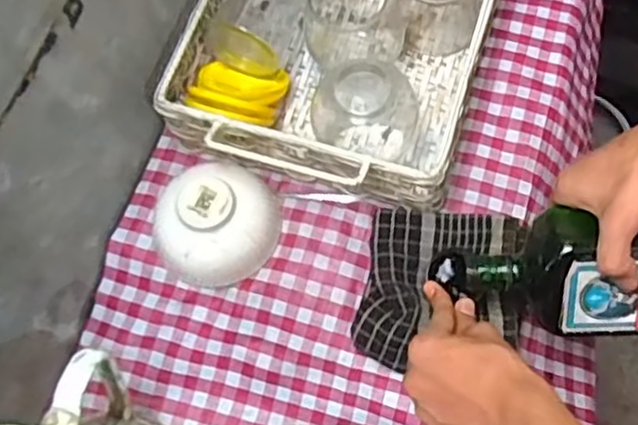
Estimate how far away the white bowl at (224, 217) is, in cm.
58.2
